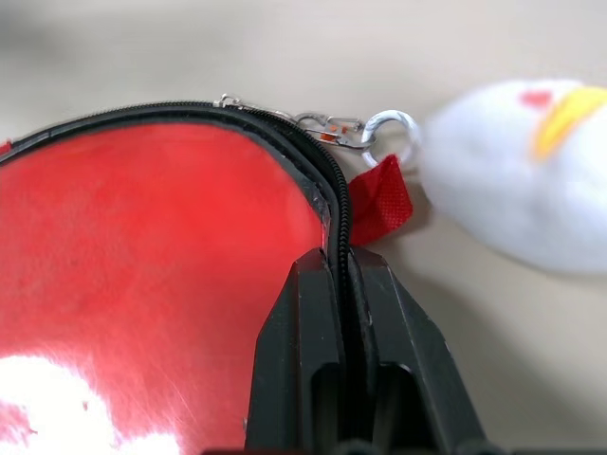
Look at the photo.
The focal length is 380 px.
Depth reading at point column 153, row 409 (centimetres)?
=> 9.1
From this vantage point, how far off is the zipper edging located at column 335, row 186 (centimetres)?
=> 10.5
the depth at point column 96, row 309 (centimetres)?
=> 10.8
dist point column 380, row 220 to the zipper edging located at column 335, row 186 (centimetres)?
=> 1.7
How far off is point column 101, row 378 from whoever took this picture (centimetres)?
=> 9.8
In this photo, does point column 380, row 220 lie less than 6 centimetres from the point the shot was taken from?
=> no
Does the camera see point column 197, row 354 from a shorter distance than point column 159, row 223?
=> yes
I need to know: is point column 286, row 178 over 7.3 centimetres from the camera?
=> yes
